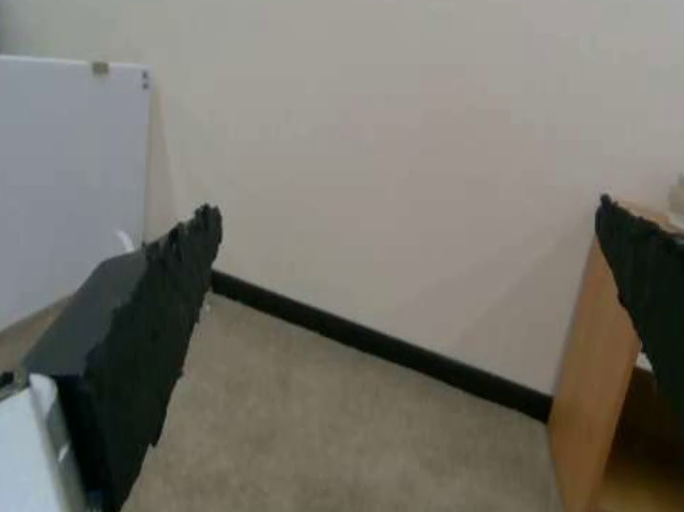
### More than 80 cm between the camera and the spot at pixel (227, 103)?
Yes.

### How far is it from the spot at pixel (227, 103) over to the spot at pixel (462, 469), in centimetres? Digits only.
84.0

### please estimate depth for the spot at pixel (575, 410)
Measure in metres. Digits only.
0.932

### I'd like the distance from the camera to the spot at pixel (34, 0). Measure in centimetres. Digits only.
126.3

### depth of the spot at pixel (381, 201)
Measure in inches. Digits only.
44.0

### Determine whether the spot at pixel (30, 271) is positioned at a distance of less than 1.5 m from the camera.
Yes.

